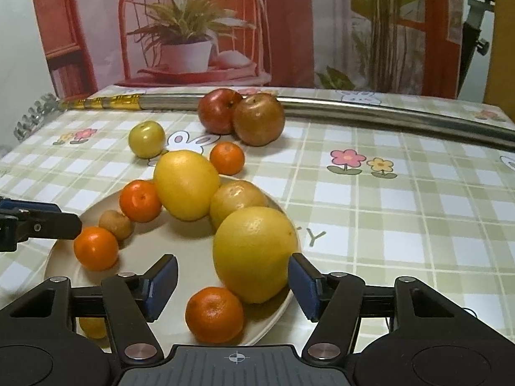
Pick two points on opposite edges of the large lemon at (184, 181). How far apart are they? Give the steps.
Real size ≈ 5.6 cm
Opposite edges: (171, 214), (197, 153)
Size in the image = √((197 - 171)² + (214 - 153)²) = 66 px
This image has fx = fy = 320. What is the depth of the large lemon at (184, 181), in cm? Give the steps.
Depth = focal length · real size / size in the image = 320 · 5.6 / 66 = 27.2 cm
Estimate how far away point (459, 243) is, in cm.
21.8
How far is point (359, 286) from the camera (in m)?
0.087
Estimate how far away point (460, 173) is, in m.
0.293
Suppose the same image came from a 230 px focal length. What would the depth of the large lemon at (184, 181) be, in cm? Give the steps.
Depth = focal length · real size / size in the image = 230 · 5.6 / 66 = 19.5 cm
